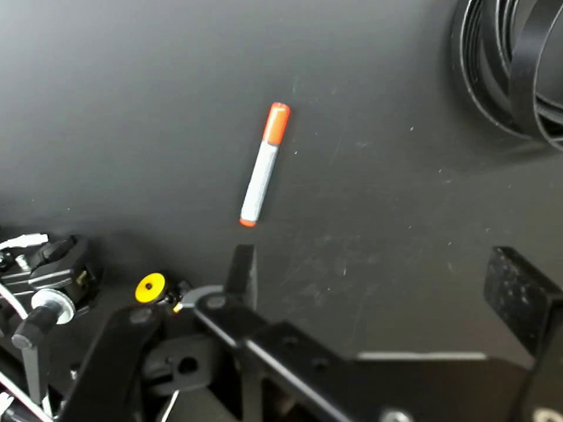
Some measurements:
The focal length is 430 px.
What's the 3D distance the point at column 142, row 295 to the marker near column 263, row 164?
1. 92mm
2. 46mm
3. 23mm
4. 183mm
4.
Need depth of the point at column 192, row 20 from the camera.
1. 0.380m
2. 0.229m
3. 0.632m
1.
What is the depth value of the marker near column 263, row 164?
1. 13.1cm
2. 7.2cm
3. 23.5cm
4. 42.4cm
4.
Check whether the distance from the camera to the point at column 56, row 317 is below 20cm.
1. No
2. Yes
1.
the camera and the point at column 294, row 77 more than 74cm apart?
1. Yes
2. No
2.
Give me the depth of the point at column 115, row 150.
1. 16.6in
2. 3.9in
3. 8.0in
1.
